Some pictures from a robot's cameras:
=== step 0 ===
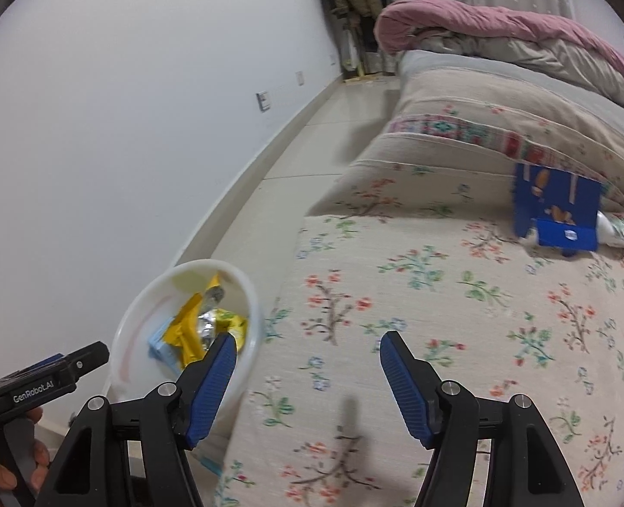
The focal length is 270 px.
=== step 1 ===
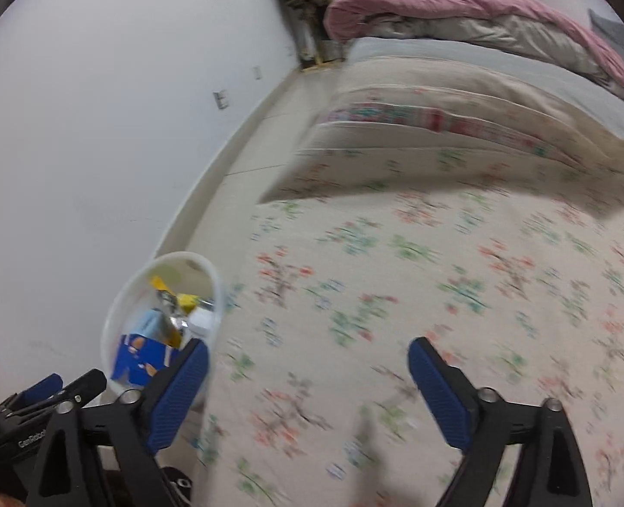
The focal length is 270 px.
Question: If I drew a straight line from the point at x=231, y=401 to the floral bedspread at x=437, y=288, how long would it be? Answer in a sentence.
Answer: The segment joining the point at x=231, y=401 and the floral bedspread at x=437, y=288 has a length of 175 millimeters.

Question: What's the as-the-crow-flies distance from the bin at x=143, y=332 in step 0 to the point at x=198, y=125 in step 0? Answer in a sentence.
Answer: The vector from the bin at x=143, y=332 in step 0 to the point at x=198, y=125 in step 0 has a length of 661 millimeters.

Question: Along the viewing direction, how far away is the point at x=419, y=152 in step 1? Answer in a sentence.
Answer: The z-distance from the camera to the point at x=419, y=152 in step 1 is 233 millimeters.

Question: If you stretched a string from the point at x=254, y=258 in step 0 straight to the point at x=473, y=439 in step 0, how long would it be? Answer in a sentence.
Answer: The distance from the point at x=254, y=258 in step 0 to the point at x=473, y=439 in step 0 is 708 millimeters.

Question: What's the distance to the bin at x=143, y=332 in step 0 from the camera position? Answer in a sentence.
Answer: The camera is separated from the bin at x=143, y=332 in step 0 by 267 millimeters.

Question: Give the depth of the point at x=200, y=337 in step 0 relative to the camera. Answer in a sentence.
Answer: Judging by eye, the point at x=200, y=337 in step 0 is 235 millimeters from the camera.

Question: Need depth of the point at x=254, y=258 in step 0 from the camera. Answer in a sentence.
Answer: The range from the camera to the point at x=254, y=258 in step 0 is 726 millimeters.

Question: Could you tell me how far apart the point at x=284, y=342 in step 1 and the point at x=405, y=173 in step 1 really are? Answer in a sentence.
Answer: The straight-line distance between the point at x=284, y=342 in step 1 and the point at x=405, y=173 in step 1 is 196 millimeters.

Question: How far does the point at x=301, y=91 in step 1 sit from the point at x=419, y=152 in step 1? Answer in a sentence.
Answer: The direct distance between the point at x=419, y=152 in step 1 and the point at x=301, y=91 in step 1 works out to 1754 millimeters.

